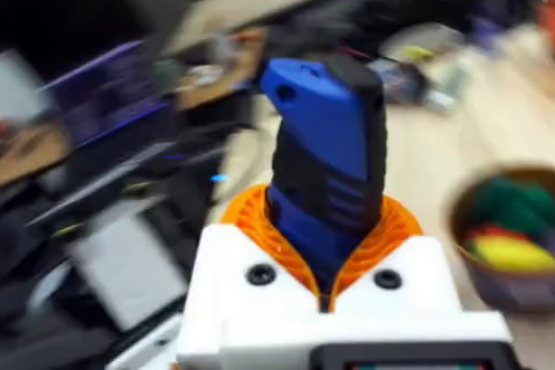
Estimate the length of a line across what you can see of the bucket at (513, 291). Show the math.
Actual size ≈ 14.8 cm
Edges: (521, 165), (521, 311)
Size in pixels = 311 − 165 = 146 px
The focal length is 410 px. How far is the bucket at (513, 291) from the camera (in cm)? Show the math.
Distance = focal length × actual size / size in pixels = 410 × 14.8 / 146 = 41.6 cm
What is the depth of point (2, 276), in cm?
135.0
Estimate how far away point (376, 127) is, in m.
0.143
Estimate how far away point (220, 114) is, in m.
1.528
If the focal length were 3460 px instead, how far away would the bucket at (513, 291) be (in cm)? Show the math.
Distance = focal length × actual size / size in pixels = 3460 × 14.8 / 146 = 350.7 cm
